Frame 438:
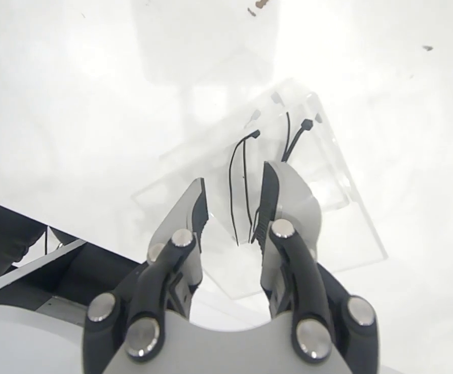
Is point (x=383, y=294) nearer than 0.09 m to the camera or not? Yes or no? no
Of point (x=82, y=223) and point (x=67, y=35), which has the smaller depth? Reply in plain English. Point (x=67, y=35), by the look of it.
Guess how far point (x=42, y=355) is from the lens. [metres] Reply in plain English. Point (x=42, y=355) sits about 0.208 m away.
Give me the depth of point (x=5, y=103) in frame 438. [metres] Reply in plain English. Estimated at 0.136 m.
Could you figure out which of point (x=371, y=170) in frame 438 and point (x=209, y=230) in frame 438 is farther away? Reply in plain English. Probably point (x=209, y=230) in frame 438.
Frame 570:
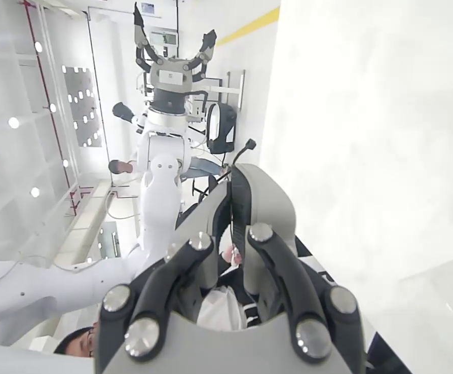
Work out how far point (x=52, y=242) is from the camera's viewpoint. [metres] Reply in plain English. The depth is 5.663 m.
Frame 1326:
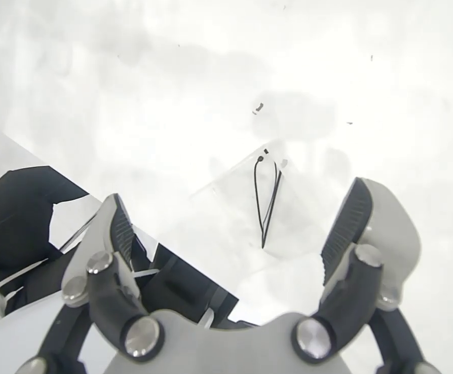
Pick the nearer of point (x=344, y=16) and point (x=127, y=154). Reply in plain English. I'd say point (x=344, y=16).
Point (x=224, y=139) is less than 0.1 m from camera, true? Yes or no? no
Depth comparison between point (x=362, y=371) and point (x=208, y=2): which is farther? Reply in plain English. Point (x=362, y=371) is the more distant one.
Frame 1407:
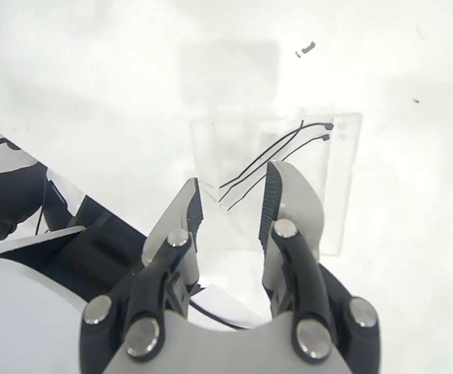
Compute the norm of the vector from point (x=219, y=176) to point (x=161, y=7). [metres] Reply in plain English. Around 0.120 m.
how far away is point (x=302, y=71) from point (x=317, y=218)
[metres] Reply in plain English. 0.101 m
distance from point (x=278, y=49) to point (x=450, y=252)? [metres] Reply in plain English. Approximately 0.204 m.
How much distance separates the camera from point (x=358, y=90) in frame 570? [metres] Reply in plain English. About 0.296 m from the camera.
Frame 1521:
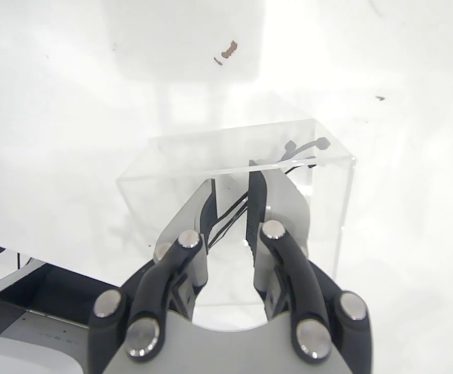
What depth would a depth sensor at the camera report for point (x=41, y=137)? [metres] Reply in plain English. Looks like 0.129 m.
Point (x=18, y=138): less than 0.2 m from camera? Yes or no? yes
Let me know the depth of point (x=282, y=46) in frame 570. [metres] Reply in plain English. About 0.483 m from the camera.
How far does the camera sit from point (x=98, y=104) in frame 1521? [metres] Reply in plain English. Approximately 0.116 m.
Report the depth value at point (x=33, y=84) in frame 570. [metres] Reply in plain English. About 5.221 m from the camera.
